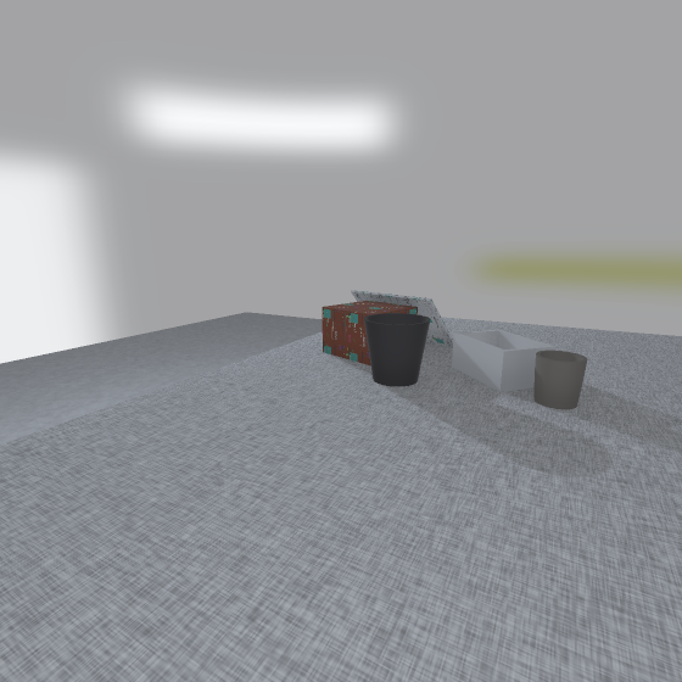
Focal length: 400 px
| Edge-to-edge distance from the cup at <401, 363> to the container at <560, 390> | 12.2 centimetres |
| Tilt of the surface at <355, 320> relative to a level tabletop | 90° |
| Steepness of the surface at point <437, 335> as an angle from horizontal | 48° |
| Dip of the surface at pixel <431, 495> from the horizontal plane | 0° |
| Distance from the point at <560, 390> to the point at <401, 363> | 17.1 centimetres |
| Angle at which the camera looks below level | 13° |
